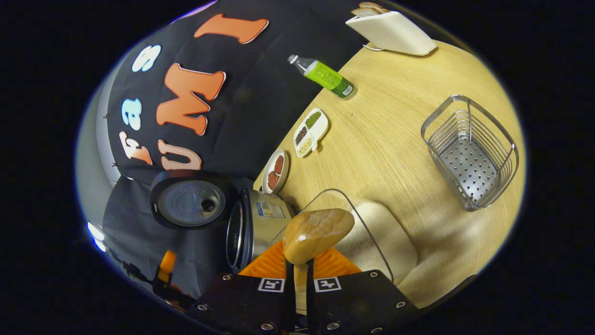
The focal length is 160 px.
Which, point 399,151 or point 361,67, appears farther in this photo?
point 361,67

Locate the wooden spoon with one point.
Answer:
(318,233)

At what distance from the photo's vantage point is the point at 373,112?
288mm

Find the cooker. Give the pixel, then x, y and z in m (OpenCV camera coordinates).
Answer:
[258,223], at (-0.075, 0.123, 0.269)

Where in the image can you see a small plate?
(276, 172)

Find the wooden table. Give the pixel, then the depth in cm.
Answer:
(386,133), 24.5 cm

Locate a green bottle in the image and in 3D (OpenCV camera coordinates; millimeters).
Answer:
(327,76), at (75, -257, 311)

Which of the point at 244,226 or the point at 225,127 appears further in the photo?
the point at 225,127

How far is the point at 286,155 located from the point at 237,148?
32.0 centimetres

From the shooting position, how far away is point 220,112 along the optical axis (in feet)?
1.899

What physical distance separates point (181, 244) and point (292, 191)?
948 millimetres

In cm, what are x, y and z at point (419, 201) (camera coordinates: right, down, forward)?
(17.0, 5.3, 15.7)

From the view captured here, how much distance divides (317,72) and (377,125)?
0.204 metres

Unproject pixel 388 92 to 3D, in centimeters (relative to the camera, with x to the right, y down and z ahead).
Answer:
(20.3, -19.2, 25.5)

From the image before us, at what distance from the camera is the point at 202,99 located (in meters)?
0.507

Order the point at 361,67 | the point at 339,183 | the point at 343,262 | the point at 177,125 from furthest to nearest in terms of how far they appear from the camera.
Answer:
1. the point at 177,125
2. the point at 361,67
3. the point at 339,183
4. the point at 343,262

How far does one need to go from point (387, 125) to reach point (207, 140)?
0.746 meters

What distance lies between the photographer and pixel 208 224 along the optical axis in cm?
40.7

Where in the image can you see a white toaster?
(391, 31)

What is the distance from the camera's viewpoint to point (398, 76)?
0.232 meters

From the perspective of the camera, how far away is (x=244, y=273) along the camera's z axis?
7.3cm

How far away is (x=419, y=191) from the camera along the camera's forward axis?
0.162m

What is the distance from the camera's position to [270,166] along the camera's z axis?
2.281 feet
